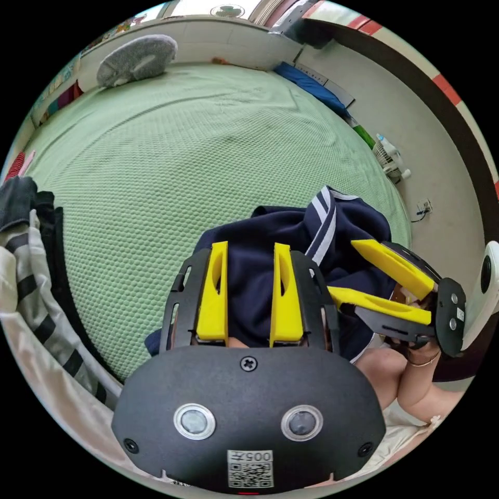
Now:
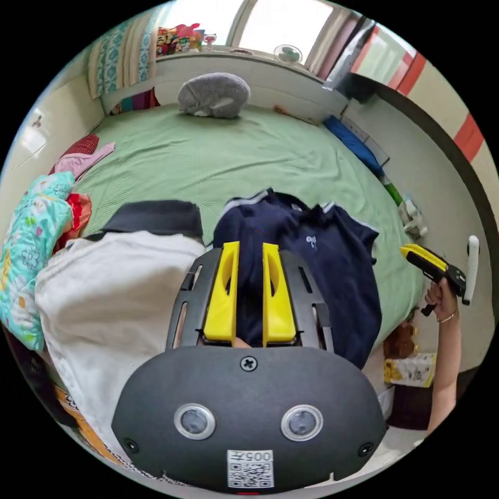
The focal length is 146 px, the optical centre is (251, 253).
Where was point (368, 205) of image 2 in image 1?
[339, 139]
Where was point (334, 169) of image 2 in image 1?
[289, 102]
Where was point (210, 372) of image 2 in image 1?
on the gripper
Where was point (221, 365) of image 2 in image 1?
on the gripper
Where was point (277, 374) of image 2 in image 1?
on the gripper
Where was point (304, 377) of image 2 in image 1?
on the gripper
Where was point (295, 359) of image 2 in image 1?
on the gripper
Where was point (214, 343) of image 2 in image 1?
on the gripper
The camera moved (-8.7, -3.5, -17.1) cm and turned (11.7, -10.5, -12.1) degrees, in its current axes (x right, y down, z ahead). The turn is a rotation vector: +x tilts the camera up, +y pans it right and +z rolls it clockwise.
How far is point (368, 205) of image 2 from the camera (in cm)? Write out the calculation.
Match in image 1: (339, 139)
Lens distortion: too large to triangulate
Estimated depth ≈ 59.8 cm
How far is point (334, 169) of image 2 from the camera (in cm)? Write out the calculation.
Match in image 1: (289, 102)
Lens distortion: too large to triangulate
Estimated depth ≈ 65.0 cm
